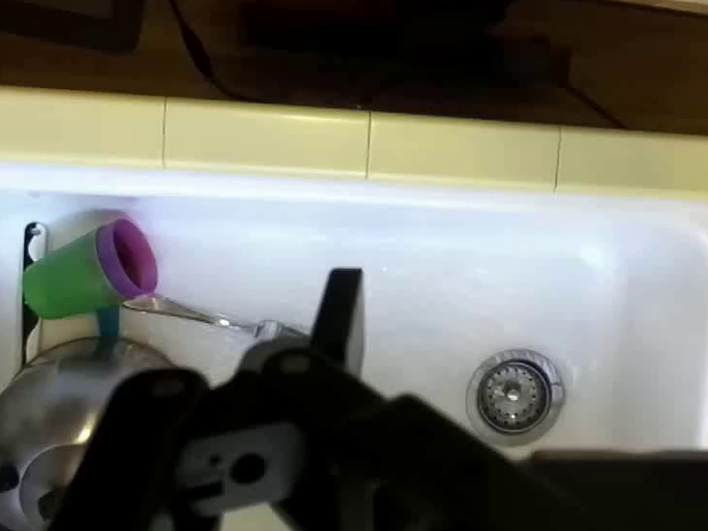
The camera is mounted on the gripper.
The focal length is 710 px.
Prompt: Would turning the camera to the right make the green cup drift toward the edge of the frame?
Response: yes

Prompt: To slide the green cup toward the centre of the photo, which side of it should you push on, right or left?
Response: left

